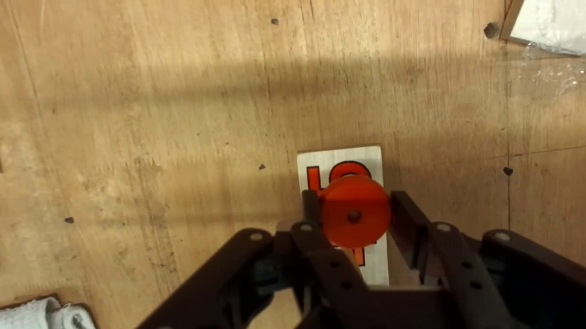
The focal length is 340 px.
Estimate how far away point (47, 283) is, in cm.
24.9
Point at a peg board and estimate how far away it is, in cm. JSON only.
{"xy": [376, 269], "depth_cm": 23.2}
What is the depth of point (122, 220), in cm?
23.8
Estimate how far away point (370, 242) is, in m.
0.162
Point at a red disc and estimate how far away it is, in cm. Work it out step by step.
Position in the image: (359, 203)
Opposite edges: (350, 175), (360, 248)
Apparent size = sqrt((360 - 350)**2 + (248 - 175)**2) = 74 px
Real size ~ 3.6 cm
Depth = focal length * real size / apparent size = 340 * 3.6 / 74 = 16.5 cm
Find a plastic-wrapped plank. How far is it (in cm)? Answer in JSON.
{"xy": [552, 22], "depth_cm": 17.2}
